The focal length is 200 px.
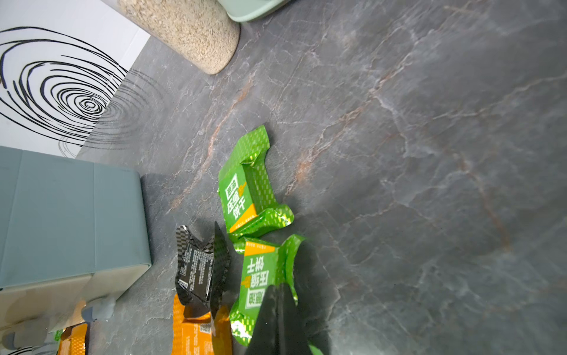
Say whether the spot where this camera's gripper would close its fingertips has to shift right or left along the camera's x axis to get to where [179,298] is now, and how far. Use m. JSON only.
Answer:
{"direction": "left", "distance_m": 0.082}

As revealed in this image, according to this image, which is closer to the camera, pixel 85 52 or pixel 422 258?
pixel 422 258

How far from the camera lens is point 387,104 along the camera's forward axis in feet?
0.383

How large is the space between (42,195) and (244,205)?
0.691 feet

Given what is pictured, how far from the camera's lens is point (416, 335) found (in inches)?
3.69

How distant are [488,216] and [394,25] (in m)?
0.110

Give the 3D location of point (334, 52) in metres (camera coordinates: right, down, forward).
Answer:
(0.041, -0.083, 0.142)

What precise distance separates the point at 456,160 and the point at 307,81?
4.10 inches

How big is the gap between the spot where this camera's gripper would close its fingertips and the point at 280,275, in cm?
2.2

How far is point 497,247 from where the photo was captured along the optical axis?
8.3 cm

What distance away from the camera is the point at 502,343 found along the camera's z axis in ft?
0.257

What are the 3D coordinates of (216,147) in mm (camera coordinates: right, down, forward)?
(-63, -28, 203)

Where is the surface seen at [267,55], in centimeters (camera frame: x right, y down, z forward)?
(-0.9, -10.2, 18.0)

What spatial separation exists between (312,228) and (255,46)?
6.61 inches

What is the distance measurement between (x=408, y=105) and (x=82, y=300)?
347 millimetres

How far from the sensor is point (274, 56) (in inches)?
6.91

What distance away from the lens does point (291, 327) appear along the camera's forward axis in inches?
2.62

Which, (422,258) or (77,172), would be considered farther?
(77,172)

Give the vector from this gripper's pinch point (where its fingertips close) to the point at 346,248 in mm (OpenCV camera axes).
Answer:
(40, -11, 22)

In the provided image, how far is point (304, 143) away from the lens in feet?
0.474

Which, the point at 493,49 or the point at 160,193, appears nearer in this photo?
the point at 493,49

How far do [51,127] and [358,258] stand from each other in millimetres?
774

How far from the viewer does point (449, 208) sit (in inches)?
3.69

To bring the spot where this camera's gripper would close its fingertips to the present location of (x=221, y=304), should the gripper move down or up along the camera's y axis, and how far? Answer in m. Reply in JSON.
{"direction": "down", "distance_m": 0.046}

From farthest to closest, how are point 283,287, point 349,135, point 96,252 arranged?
1. point 96,252
2. point 349,135
3. point 283,287

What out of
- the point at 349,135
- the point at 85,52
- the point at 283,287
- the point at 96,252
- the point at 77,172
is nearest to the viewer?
the point at 283,287

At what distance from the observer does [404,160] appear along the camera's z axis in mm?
107
